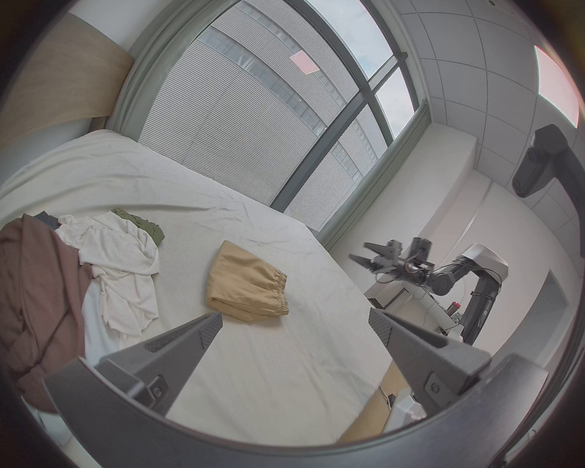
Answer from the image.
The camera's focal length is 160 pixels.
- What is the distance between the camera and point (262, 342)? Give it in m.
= 0.343
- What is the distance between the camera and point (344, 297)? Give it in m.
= 0.845
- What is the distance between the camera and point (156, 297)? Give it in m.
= 0.252
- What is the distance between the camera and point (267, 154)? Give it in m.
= 1.297
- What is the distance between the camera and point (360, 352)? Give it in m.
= 0.507
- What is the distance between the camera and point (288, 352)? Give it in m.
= 0.358
